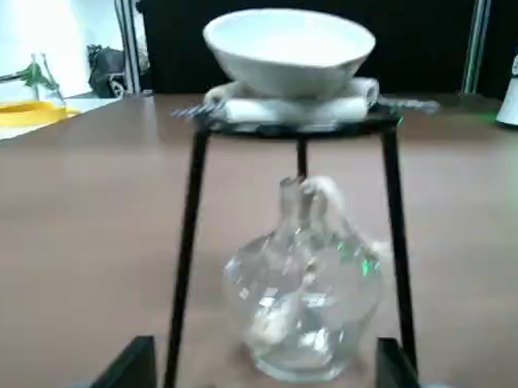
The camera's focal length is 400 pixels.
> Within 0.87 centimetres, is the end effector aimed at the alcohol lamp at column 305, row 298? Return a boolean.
False
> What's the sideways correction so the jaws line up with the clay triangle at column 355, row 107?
Right 3.1 centimetres.
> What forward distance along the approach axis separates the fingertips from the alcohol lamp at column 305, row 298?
2.0 centimetres.
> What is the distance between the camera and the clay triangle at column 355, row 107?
13.7 centimetres.
